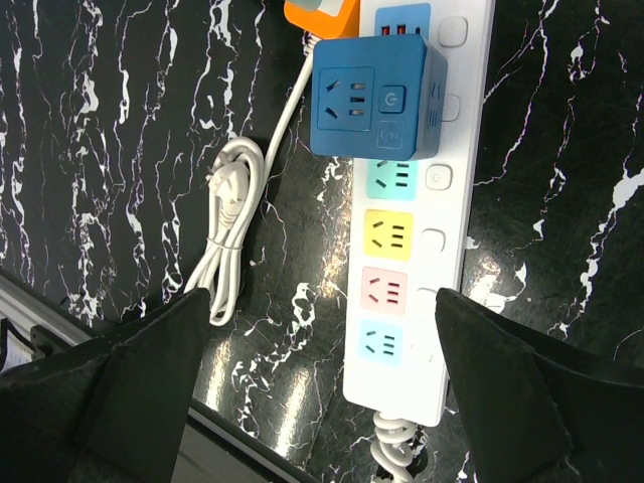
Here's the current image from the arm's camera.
Seen from the camera, pixel [111, 34] lies at a depth of 15.0 in.
Seen from the camera, pixel [420, 458] lies at a depth of 13.4 in.
Seen from the camera, pixel [388, 183] lies at a depth of 10.4 in.
Seen from the camera, pixel [415, 78] lies at a depth of 7.3 in.
